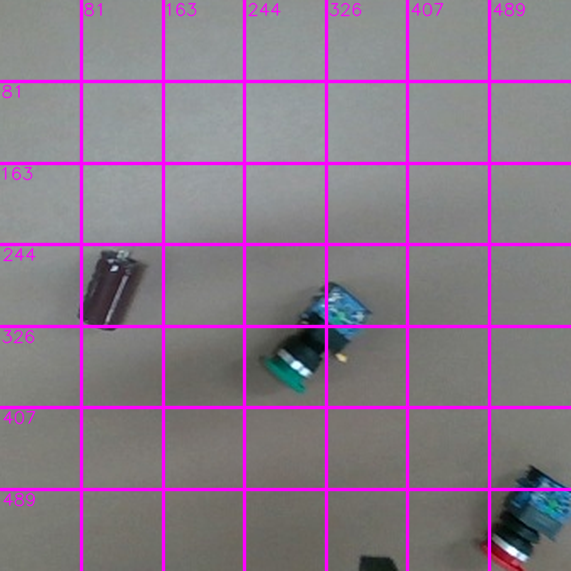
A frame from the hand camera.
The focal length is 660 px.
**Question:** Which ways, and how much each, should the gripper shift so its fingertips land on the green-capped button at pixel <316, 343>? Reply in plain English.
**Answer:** Should be 3.4 inches right, 0.6 inches up and 12.1 inches forward.

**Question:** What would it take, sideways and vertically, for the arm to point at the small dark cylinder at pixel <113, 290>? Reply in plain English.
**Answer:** About 2.3 inches left and 2.1 inches up.

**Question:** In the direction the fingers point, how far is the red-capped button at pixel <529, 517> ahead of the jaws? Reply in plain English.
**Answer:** That'd be 12.3 inches.

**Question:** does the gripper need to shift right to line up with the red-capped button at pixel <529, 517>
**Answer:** yes

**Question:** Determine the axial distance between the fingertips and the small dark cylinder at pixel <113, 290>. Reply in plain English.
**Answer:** I'd say 12.0 inches.

